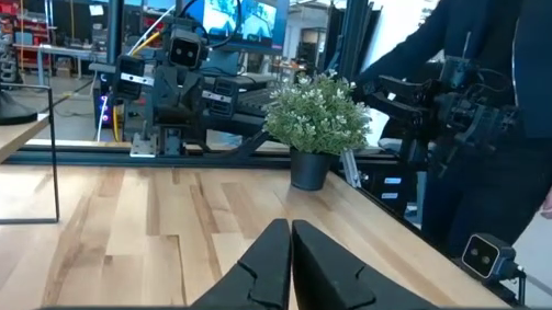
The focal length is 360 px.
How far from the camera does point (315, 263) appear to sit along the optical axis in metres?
0.078

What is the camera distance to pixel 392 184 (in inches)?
35.24

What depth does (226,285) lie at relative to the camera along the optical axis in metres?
0.065

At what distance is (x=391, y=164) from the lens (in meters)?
0.874

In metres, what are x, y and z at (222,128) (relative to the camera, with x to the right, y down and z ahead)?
(-0.118, -0.057, 0.776)

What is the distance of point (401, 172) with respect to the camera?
2.913 feet

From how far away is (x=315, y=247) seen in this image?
0.277 ft

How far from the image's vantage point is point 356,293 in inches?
2.46

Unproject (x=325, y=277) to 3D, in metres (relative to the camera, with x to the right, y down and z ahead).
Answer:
(0.010, 0.025, 0.071)

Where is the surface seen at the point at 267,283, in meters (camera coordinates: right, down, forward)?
(-0.002, 0.024, 0.065)

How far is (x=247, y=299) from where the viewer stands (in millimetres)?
59

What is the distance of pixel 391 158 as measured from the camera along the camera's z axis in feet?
2.904
